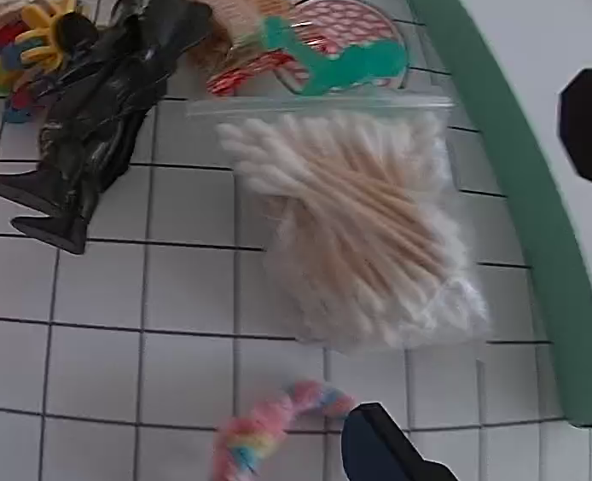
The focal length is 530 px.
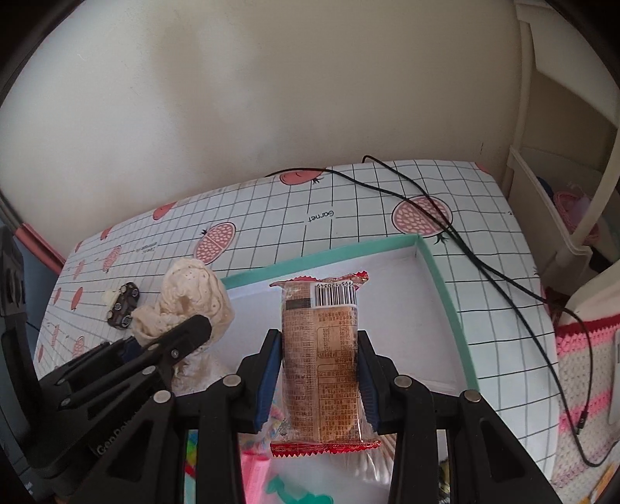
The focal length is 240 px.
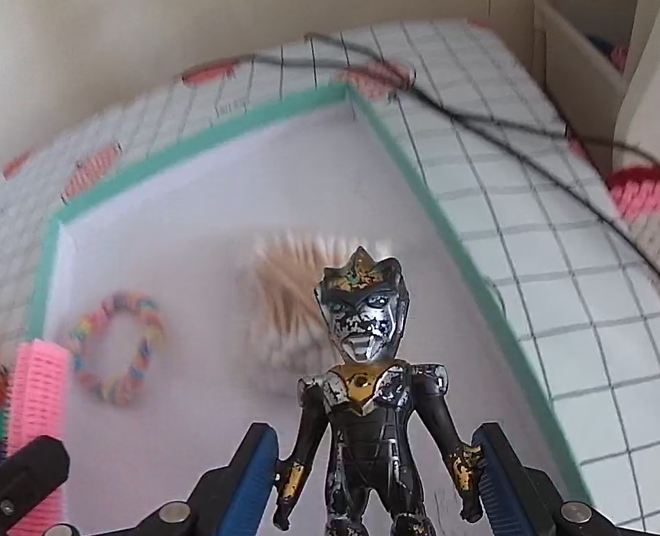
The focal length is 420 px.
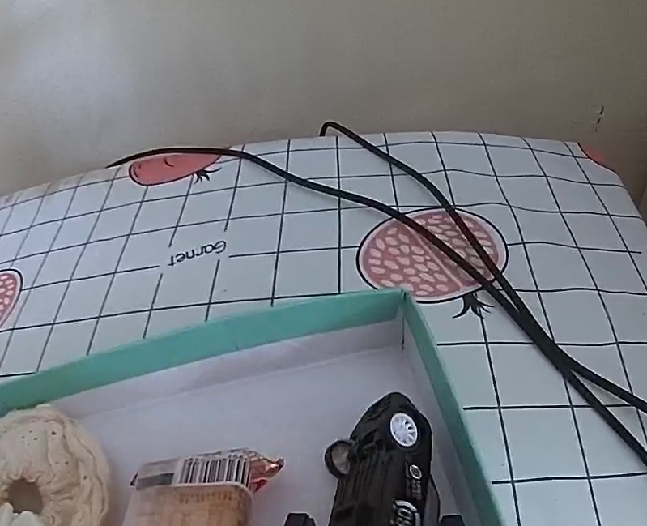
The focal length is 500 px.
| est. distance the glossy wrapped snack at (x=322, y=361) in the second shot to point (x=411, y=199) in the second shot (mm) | 217 |
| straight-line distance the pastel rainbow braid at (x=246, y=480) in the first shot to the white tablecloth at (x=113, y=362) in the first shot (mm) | 53 |
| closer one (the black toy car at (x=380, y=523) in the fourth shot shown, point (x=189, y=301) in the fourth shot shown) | black toy car at (x=380, y=523) in the fourth shot shown |
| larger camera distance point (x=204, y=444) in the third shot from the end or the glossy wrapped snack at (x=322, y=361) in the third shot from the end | glossy wrapped snack at (x=322, y=361) in the third shot from the end |
